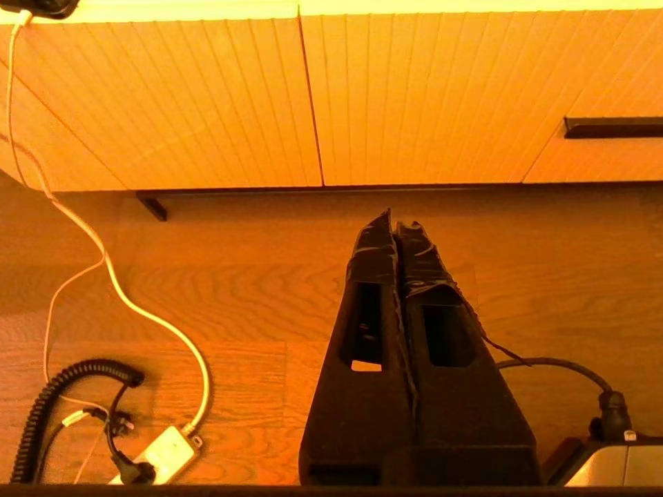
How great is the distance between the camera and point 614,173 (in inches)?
26.95

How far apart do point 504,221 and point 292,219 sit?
0.410m

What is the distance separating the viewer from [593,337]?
766 millimetres

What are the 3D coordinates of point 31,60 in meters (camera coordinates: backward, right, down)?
(-0.486, -0.318, -0.200)

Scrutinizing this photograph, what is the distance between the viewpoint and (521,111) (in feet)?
1.814

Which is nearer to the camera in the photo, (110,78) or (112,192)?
(110,78)

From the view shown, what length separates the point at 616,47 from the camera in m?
0.449

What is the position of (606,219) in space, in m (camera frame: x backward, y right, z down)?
(-0.834, 0.528, -0.056)

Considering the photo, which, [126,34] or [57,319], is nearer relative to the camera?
[126,34]

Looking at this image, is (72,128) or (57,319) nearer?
(72,128)

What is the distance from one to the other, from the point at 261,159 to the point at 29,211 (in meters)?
0.590

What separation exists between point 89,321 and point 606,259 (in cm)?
97.0

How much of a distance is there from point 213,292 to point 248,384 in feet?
0.604

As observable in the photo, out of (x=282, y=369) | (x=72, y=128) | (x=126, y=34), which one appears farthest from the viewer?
(x=282, y=369)

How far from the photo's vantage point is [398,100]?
53.8 cm

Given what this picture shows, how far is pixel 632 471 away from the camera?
0.435m

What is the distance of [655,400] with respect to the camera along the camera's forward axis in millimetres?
726

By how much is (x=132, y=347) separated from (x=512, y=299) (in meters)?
0.694

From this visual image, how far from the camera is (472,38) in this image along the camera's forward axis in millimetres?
445

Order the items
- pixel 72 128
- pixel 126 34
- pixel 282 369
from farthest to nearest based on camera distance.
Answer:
pixel 282 369 > pixel 72 128 > pixel 126 34

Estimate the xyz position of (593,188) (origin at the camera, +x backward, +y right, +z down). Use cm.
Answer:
(-85.7, 51.5, -11.7)

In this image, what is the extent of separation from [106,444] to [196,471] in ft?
0.557

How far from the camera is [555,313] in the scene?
785mm
